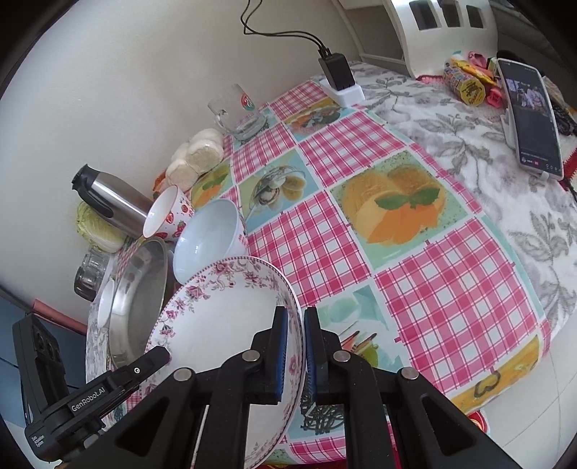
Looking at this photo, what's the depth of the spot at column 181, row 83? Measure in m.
0.407

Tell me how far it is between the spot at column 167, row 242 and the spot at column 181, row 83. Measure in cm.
44.9

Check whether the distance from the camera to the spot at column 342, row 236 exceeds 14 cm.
yes

